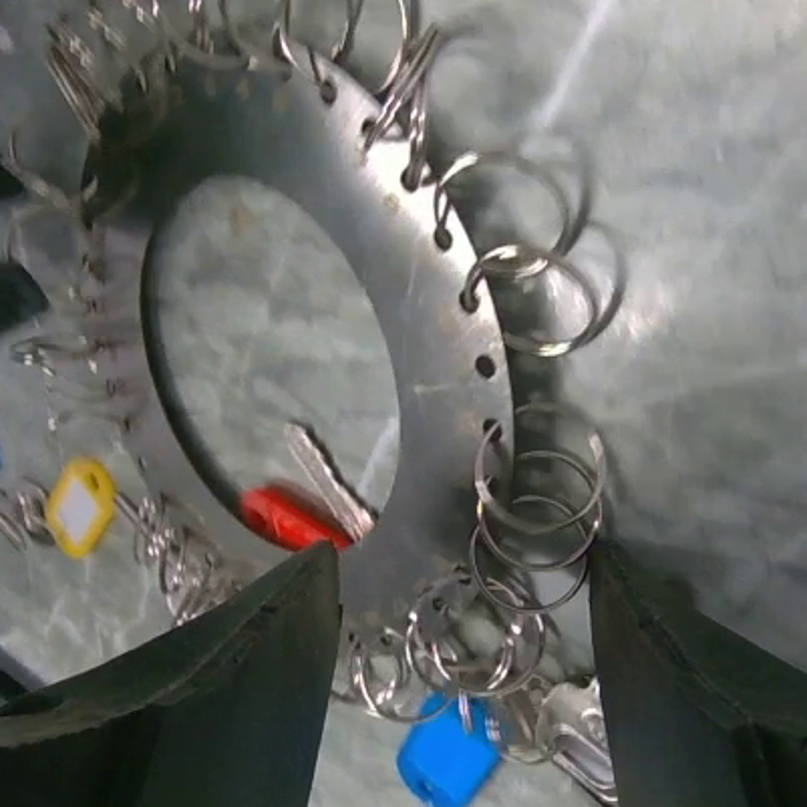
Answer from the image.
Tap the blue key at <445, 761> on its right side, camera view. Does the blue key at <445, 761> end up farther or closer, relative to the red key at <276, 514>?
Answer:
closer
After a 180-degree roll of the camera about its lens axis, is the yellow-tagged key at <79, 510> pictured to the right or left of the blue key at <445, 761>?
Answer:
right
A crop window starts centred on the image; to move it farther from the yellow-tagged key at <79, 510>, should it slide left or right?
Answer:
right
